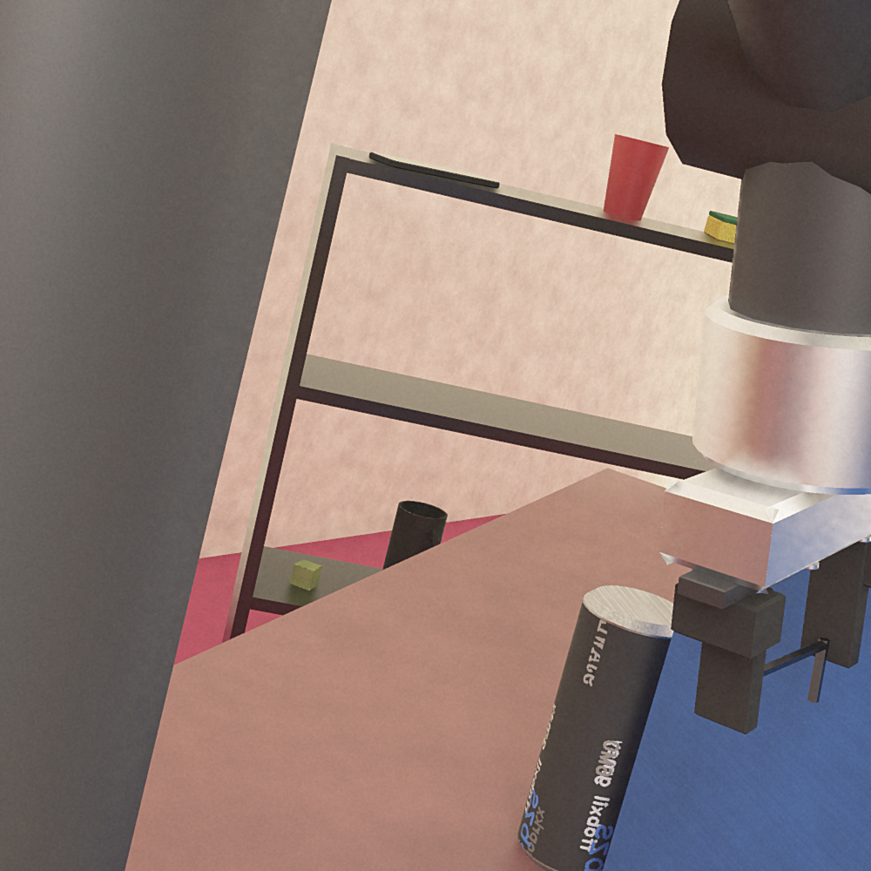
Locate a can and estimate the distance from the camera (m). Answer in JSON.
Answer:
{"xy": [596, 728], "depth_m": 0.677}

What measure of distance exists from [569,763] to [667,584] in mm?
519

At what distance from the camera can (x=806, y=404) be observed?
1.341ft

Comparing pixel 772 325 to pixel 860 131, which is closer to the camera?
pixel 860 131

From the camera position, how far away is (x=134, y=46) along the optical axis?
5.50 inches

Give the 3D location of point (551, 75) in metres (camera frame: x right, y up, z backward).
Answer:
(0.316, 0.977, -3.991)

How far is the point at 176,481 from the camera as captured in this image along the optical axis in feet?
0.529

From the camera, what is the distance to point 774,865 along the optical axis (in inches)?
21.57

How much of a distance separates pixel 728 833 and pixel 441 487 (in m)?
3.664

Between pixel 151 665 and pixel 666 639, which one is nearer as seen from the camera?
pixel 151 665

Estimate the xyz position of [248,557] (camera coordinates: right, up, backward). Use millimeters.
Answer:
(-231, -150, -1820)

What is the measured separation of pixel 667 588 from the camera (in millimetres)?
1178

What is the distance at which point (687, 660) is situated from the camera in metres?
0.625

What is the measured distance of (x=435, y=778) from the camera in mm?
766

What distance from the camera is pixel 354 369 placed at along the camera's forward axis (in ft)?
6.353

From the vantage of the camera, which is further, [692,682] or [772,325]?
[692,682]

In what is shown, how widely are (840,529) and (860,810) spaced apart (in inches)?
5.02

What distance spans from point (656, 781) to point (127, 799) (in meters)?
0.489
